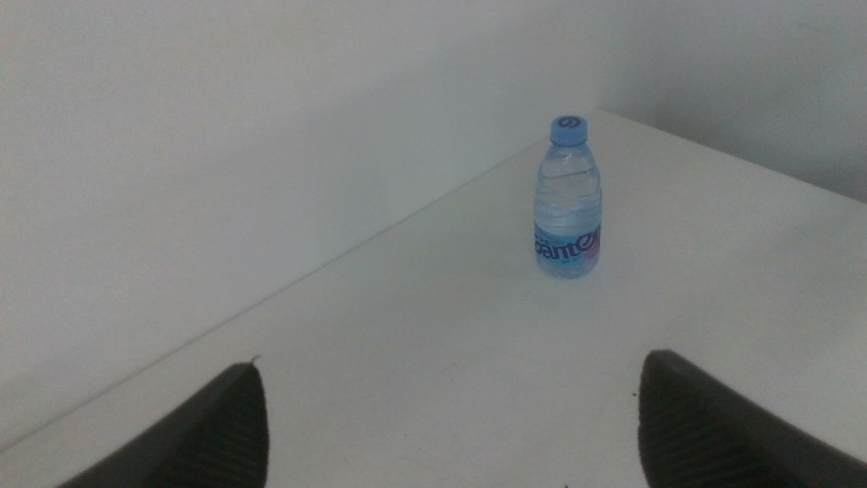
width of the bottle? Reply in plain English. I'd put it at 5.9 cm.
